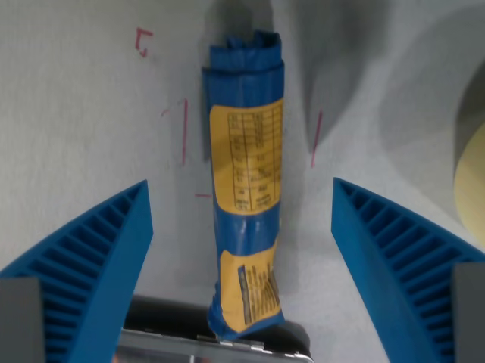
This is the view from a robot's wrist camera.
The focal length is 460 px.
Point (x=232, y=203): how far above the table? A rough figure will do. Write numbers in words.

three centimetres

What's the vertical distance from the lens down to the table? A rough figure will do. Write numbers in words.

twenty-two centimetres

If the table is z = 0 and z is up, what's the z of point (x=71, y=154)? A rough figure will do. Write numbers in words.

zero centimetres

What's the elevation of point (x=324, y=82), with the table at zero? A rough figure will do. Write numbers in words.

zero centimetres

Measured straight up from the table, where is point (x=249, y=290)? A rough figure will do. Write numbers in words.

three centimetres

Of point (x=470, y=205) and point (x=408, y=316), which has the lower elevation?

point (x=470, y=205)

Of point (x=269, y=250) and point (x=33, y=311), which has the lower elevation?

point (x=269, y=250)

